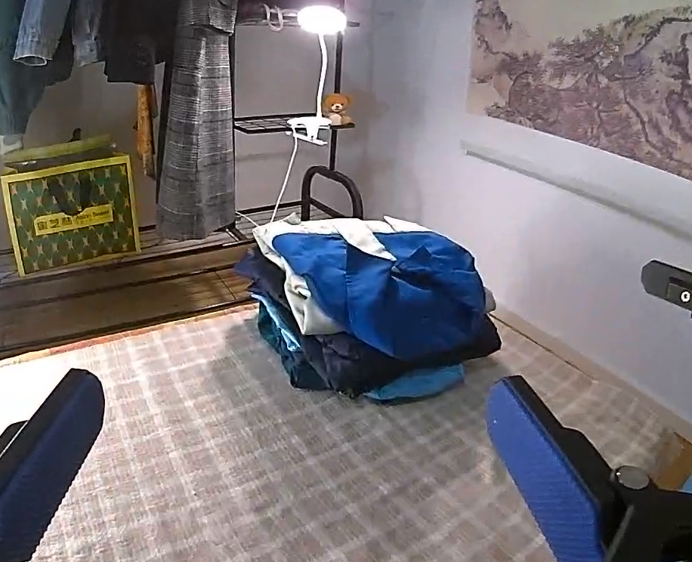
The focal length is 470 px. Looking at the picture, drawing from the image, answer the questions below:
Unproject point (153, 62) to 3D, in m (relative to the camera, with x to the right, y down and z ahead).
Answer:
(-0.404, -0.468, 0.858)

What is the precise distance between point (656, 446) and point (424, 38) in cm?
149.9

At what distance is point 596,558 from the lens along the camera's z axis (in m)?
0.069

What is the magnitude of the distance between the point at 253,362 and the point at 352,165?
1.512m

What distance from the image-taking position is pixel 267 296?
0.695 metres

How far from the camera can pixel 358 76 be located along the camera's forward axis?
6.120ft

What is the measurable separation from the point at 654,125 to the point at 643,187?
164mm

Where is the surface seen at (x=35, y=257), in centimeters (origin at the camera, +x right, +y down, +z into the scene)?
(-78.5, -4.9, 99.9)

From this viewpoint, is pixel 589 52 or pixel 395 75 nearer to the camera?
pixel 589 52

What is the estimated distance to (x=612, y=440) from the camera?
601 mm

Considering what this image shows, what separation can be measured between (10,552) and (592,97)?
4.449 ft

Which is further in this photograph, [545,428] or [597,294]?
[597,294]

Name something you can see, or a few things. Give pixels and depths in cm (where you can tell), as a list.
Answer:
- checked bed cover (259, 523): 45.2 cm
- yellow bag (70, 217): 101.6 cm
- landscape mural (682, 17)
- clip lamp (323, 21): 99.8 cm

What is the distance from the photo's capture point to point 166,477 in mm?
490

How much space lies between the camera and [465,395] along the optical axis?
0.686m

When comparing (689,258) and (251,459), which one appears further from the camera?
(689,258)

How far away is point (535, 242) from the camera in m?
1.368

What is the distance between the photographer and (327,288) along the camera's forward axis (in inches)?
23.98
